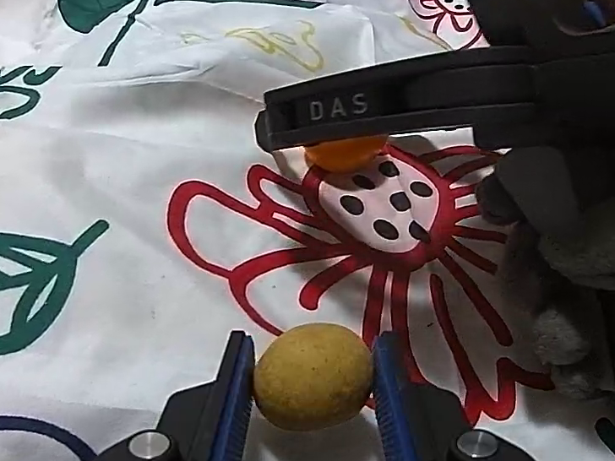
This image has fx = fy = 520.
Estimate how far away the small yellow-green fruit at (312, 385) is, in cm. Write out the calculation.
Actual size ≈ 2.5 cm
Endpoints: (312, 323), (312, 430)
Size in pixels = 430 - 323 = 107 px
Distance = focal length · actual size / size in pixels = 520 · 2.5 / 107 = 12.1 cm
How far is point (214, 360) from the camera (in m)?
0.142
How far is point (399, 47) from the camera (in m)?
0.330
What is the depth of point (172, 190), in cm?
19.1
